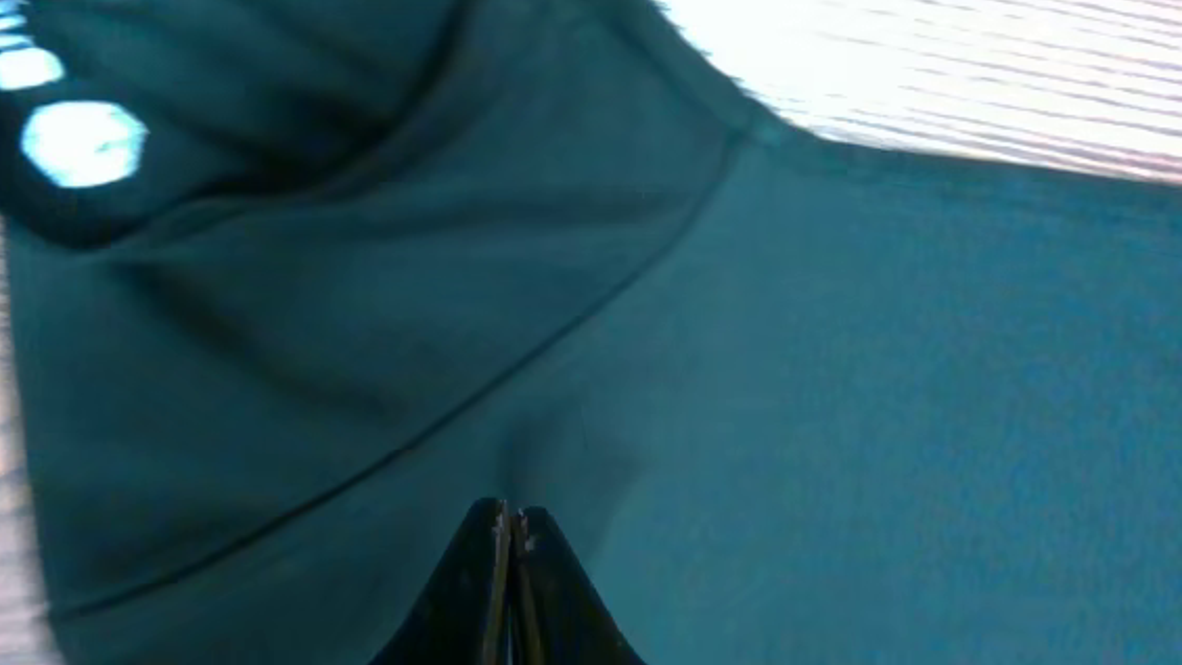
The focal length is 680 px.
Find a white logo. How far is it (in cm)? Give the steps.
Position in the image: (82, 141)
Edge pixels: (21, 144), (141, 144)
Size in the image = 141 − 21 = 120 px
True size ≈ 2.4 cm
Distance from the camera = focal length × true size ÷ size in the image = 680 × 2.4 ÷ 120 = 13.6 cm
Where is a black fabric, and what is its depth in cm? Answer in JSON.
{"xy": [473, 268], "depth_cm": 15.7}
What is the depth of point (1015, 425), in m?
0.185
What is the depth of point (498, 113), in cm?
14.9
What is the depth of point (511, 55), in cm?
14.8
